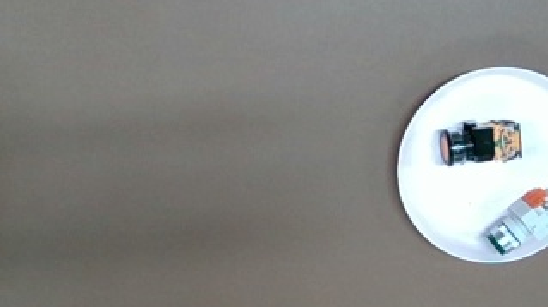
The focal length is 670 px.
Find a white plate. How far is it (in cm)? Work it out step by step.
Pixel: (452, 201)
Endpoints: (497, 67), (497, 261)
Size in pixels = 261 - 67 = 194 px
True size ≈ 18.2 cm
Depth = focal length * true size / size in pixels = 670 * 18.2 / 194 = 62.9 cm
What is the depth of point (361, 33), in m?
0.601
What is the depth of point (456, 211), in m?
0.632
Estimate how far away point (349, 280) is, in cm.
65.0
